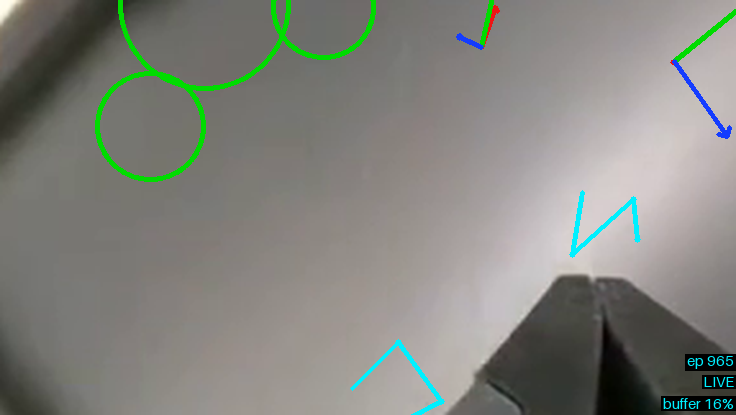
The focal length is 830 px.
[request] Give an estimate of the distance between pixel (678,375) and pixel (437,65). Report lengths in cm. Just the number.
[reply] 27.4
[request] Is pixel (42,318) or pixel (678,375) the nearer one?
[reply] pixel (678,375)
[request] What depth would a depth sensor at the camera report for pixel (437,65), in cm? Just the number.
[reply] 33.6
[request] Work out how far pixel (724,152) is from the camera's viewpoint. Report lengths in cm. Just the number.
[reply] 28.3
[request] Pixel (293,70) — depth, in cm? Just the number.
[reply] 36.1
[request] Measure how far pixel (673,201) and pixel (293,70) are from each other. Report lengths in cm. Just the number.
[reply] 16.8
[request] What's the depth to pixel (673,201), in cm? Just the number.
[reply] 28.6
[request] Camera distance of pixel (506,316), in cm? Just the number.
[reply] 30.1
